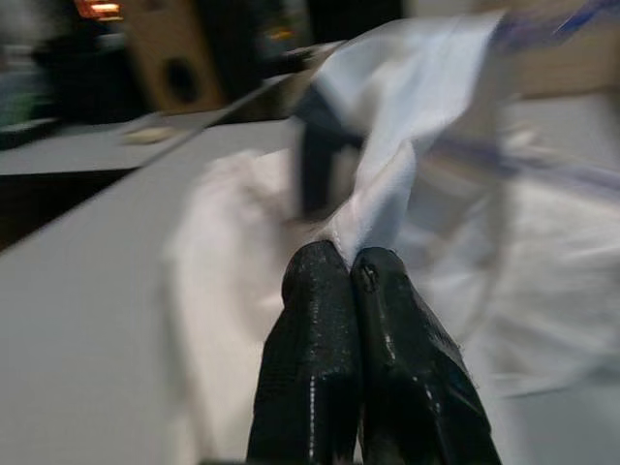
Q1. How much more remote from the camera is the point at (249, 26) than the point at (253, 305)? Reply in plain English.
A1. Roughly 29.9 inches farther from the camera.

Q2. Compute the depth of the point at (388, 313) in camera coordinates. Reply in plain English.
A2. Maybe 2.6 inches.

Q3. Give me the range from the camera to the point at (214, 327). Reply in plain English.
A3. Somewhere near 9.6 inches.

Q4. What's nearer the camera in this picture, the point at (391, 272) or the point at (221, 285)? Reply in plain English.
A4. The point at (391, 272), it seems.

